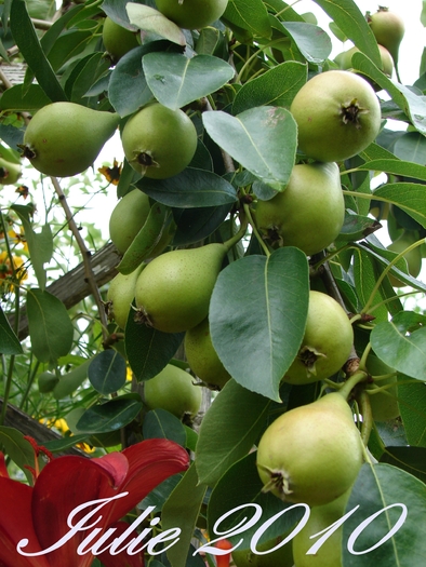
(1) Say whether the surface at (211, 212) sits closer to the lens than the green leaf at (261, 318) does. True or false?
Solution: False
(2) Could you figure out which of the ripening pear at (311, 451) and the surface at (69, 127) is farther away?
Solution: surface at (69, 127)
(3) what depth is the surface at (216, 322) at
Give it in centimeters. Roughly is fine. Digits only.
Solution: 59
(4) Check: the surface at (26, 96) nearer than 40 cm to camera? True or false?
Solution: False
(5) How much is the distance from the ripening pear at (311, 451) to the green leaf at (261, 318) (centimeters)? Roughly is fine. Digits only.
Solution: 9
